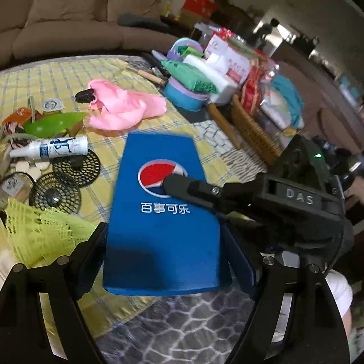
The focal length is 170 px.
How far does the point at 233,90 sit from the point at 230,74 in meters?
0.067

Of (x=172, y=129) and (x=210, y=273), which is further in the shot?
(x=172, y=129)

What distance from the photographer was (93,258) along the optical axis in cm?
7.6

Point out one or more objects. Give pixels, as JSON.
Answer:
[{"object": "brown sofa", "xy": [35, 33]}]

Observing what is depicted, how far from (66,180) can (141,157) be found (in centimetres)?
10.0

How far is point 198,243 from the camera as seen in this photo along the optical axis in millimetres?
107

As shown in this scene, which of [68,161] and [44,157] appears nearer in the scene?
[44,157]

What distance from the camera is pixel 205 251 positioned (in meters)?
0.104

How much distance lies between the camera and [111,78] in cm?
31.7

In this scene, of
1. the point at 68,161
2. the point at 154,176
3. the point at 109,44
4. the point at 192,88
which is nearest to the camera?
the point at 154,176

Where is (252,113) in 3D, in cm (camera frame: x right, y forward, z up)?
(21.0, 44.4, 19.8)

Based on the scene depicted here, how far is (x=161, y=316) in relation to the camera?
0.142 meters

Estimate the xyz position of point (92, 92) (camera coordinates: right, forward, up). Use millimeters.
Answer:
(-152, 239, 156)

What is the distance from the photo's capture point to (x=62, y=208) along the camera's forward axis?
151 mm

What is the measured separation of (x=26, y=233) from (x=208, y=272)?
0.142 metres

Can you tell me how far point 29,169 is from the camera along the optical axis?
144mm

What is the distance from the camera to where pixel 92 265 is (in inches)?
2.94

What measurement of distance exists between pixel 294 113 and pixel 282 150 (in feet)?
3.868
